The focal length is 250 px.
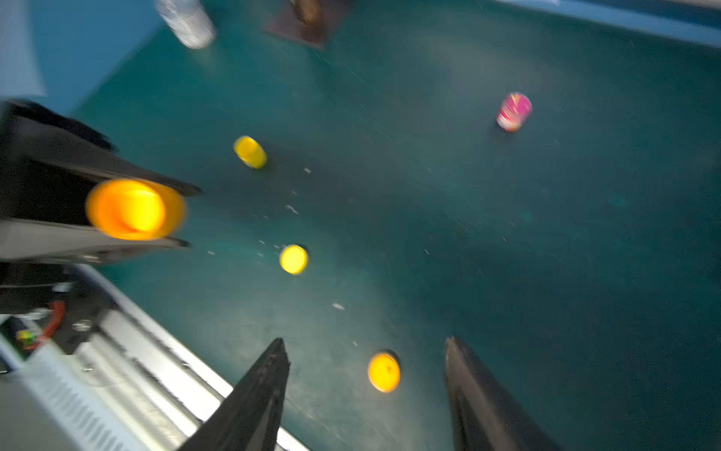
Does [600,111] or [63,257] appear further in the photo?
[600,111]

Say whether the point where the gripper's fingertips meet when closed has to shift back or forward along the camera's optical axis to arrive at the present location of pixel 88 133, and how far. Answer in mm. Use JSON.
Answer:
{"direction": "forward", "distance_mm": 74}

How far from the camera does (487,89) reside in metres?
0.420

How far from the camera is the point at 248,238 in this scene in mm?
360

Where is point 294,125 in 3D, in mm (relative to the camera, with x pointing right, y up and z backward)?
(-112, 135, -426)

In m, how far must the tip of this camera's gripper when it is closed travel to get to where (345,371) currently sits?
0.230

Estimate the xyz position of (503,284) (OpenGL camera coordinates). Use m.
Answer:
(0.174, -0.083, -0.309)

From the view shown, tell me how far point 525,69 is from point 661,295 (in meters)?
0.350

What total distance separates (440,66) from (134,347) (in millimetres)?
599

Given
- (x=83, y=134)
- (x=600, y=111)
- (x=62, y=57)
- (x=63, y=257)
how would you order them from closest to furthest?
(x=63, y=257) → (x=83, y=134) → (x=600, y=111) → (x=62, y=57)

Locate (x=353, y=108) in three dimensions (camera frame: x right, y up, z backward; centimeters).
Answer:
(-1.3, 16.3, -42.9)

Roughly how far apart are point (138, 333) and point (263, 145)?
0.964 ft

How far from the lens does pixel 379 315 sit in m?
0.309

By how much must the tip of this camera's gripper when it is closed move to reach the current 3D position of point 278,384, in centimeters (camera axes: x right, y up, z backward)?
(-3.0, -0.6, 0.6)

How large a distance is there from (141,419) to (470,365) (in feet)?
1.299

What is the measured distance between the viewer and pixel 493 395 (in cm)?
6.7

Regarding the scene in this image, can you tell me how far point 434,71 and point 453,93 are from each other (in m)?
0.054

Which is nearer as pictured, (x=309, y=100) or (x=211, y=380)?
(x=211, y=380)

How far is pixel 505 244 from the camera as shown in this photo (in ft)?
1.070

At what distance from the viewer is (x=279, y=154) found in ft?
1.337

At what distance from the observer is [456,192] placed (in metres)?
0.358

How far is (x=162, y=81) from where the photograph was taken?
0.497 m

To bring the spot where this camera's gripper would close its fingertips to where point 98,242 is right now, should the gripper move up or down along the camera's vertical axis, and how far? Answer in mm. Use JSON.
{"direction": "up", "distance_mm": 34}

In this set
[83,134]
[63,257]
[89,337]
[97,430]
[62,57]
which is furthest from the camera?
[62,57]

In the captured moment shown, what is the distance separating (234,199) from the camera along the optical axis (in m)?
0.386

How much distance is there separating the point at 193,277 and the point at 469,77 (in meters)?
0.518
